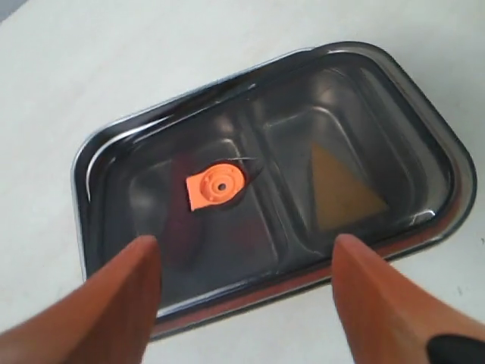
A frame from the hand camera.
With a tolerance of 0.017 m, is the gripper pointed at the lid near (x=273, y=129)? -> no
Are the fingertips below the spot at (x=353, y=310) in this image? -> no
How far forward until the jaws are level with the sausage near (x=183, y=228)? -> approx. 0.158 m
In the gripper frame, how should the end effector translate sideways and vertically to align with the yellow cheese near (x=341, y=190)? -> right by 0.075 m and down by 0.047 m
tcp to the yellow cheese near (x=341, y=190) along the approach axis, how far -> approx. 0.160 m
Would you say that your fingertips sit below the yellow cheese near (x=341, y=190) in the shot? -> yes
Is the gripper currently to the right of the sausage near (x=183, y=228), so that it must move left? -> yes
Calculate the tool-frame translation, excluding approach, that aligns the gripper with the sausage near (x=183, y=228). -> left by 0.047 m and down by 0.079 m
